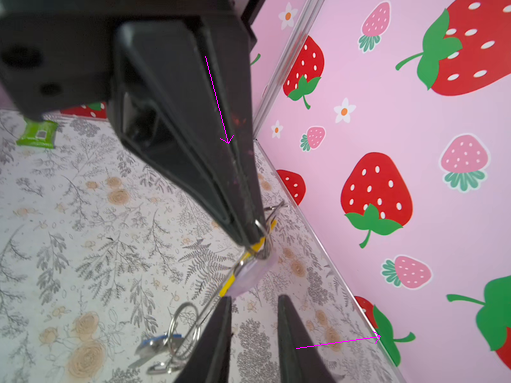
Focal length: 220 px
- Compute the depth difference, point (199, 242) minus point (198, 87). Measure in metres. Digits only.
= 0.392
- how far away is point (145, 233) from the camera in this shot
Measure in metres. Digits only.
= 0.426
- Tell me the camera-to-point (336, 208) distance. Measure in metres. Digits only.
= 0.619
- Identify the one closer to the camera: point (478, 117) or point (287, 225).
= point (478, 117)
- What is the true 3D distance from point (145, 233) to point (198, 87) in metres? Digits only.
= 0.420
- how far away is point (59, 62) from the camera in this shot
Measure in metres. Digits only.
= 0.061
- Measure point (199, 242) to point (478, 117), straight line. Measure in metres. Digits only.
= 0.577
